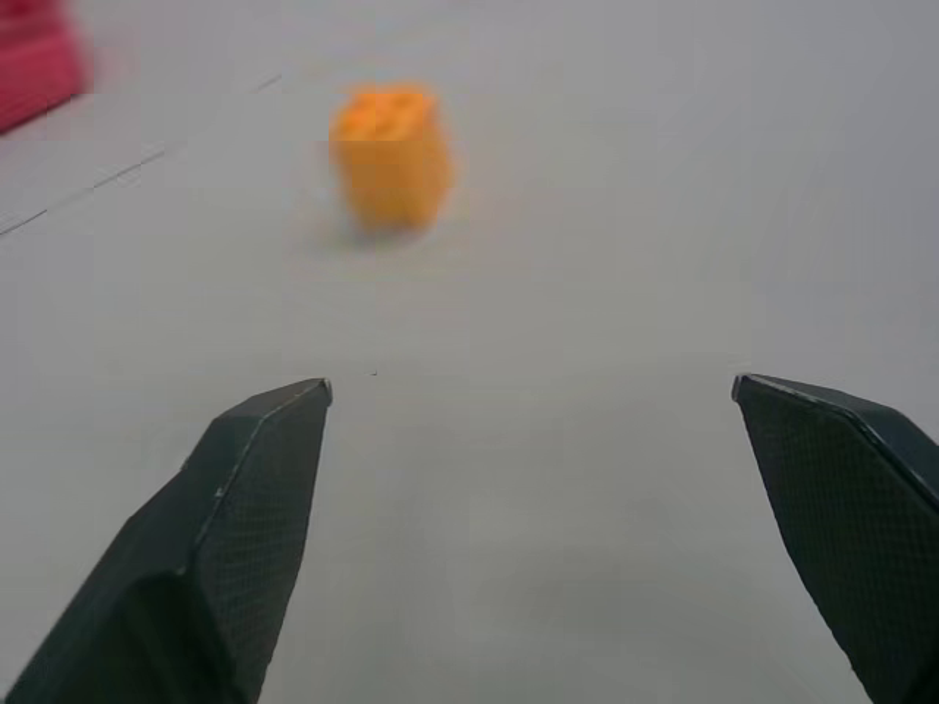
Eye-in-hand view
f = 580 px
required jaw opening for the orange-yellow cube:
38 mm.
